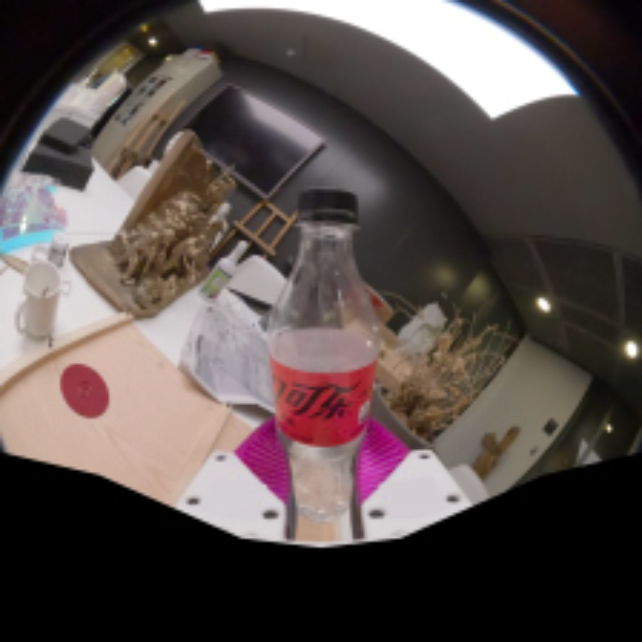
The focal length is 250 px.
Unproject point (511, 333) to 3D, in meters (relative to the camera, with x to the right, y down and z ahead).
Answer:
(3.010, 0.227, 3.132)

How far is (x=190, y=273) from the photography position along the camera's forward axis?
674mm

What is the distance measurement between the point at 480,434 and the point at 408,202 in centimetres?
334.0

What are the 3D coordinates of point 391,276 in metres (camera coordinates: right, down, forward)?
(0.719, -0.452, 2.536)

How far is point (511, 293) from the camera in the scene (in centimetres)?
286.9

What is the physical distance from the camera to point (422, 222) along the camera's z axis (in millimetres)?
2416

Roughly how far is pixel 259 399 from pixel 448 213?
283.2 centimetres

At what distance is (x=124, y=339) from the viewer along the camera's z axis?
350 millimetres

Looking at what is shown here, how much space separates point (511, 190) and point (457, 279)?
4.493ft

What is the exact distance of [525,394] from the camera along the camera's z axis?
2.598m

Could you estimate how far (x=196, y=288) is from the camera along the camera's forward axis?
2.527ft

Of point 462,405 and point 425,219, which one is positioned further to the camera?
point 425,219

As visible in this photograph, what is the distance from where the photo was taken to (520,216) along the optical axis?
5.120ft

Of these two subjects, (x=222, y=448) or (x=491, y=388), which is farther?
(x=491, y=388)

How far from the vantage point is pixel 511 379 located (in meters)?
2.983

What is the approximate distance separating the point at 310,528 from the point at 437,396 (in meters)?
0.411

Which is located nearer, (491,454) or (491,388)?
(491,454)
